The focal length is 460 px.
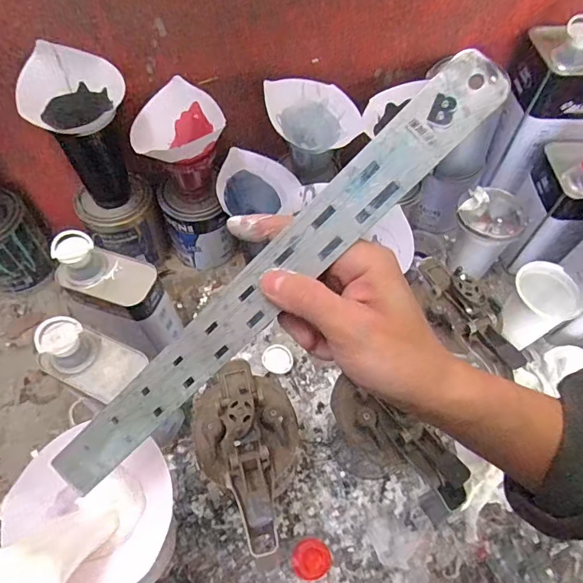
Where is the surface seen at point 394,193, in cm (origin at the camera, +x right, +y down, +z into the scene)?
(5.3, -5.0, 23.7)

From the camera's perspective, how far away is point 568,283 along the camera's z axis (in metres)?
0.60

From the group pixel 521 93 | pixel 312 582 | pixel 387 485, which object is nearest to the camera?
pixel 312 582

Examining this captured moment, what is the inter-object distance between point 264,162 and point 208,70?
137 millimetres

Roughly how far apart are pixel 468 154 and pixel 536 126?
9.3 cm

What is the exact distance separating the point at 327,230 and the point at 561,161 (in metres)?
0.53

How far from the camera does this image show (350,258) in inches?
9.69

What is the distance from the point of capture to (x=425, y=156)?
23.0cm

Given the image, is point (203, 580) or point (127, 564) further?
point (203, 580)

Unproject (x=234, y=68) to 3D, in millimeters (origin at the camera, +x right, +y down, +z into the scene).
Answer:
(-74, -291, 600)

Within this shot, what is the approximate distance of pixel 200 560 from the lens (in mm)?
535

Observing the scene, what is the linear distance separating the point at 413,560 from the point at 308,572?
125 mm

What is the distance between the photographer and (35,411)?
0.64 meters

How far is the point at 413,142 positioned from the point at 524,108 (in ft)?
1.70

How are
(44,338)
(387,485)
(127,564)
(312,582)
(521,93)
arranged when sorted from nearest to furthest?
(127,564) → (44,338) → (312,582) → (387,485) → (521,93)

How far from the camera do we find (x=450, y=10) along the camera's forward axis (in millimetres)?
586

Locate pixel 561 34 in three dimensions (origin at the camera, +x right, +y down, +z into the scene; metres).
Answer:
(0.336, -0.319, 0.569)

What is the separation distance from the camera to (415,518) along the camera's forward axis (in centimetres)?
56.0

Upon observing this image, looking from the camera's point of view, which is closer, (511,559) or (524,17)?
(511,559)

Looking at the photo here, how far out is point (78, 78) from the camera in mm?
553

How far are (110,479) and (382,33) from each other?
59.9cm

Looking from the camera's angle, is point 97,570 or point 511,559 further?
point 511,559

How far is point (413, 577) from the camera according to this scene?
53.3cm
